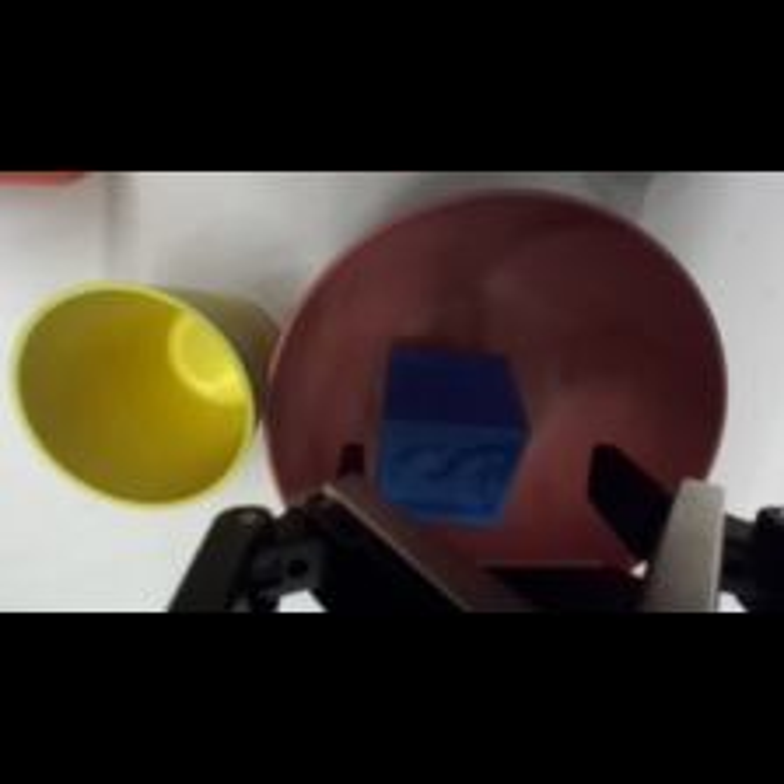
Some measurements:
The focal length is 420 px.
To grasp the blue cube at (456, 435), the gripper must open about 0.05 m.
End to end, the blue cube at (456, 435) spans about 0.07 m.
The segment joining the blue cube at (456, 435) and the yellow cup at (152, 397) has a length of 0.14 m.
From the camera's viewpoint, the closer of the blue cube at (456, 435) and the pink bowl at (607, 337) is the blue cube.
